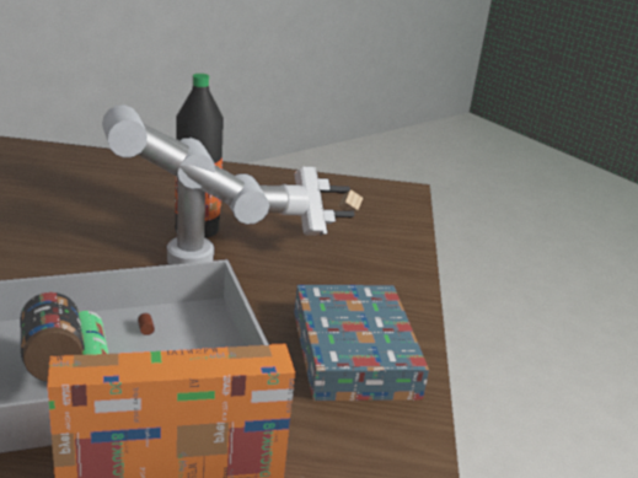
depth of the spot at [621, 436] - 2.6 m
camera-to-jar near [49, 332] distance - 1.0 m
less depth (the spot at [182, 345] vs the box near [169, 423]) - the box near [169, 423]
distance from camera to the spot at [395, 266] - 1.5 m
